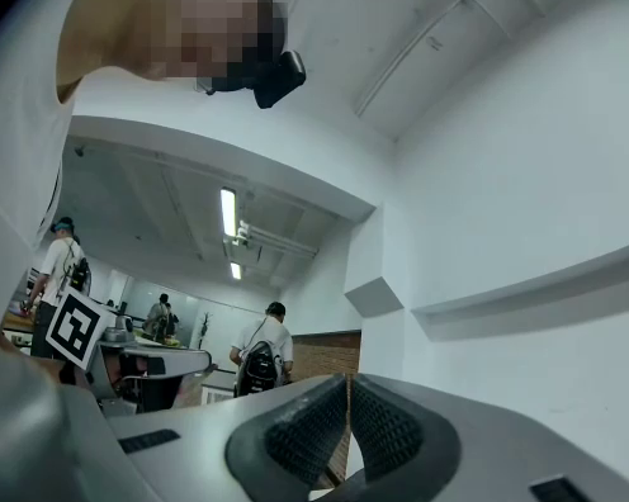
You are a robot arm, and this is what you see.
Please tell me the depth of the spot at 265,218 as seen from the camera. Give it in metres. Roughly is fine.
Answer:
3.6 m
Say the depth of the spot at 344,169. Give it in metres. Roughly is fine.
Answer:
1.3 m
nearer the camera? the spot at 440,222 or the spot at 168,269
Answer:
The spot at 440,222
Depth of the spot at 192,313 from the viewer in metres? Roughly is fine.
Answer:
5.5 m
